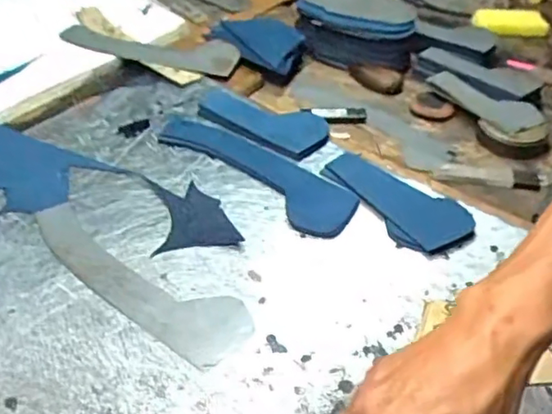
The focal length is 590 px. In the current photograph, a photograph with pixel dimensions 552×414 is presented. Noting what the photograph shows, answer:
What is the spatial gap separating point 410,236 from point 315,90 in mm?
288

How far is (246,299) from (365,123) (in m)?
0.316

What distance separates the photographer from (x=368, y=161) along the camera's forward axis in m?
0.612

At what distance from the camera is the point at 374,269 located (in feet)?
1.655

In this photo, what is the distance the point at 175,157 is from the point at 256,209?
0.116 metres

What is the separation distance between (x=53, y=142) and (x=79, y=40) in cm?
18.5

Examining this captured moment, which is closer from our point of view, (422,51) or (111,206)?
(111,206)

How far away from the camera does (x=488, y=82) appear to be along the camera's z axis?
74.7 centimetres

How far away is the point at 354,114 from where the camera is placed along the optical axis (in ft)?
2.328

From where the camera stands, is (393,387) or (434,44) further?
(434,44)

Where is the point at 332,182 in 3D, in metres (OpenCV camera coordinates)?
(0.056, -0.025, 0.578)

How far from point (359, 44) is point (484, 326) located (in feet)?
1.752

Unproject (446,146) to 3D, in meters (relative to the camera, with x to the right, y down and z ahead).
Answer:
(0.198, -0.071, 0.678)

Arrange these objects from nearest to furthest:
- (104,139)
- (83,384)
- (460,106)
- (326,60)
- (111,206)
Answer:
(83,384)
(111,206)
(104,139)
(460,106)
(326,60)

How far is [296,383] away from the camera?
0.423 m

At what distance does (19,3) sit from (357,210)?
0.577 m

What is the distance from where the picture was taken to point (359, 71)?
77.0cm

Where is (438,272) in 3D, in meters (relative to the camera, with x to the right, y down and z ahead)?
(0.139, 0.056, 0.501)

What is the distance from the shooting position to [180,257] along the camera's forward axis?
1.668 feet

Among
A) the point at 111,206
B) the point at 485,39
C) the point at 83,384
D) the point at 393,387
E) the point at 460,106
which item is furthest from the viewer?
the point at 485,39

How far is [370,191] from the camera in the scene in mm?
571

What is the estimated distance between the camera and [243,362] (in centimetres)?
43.4
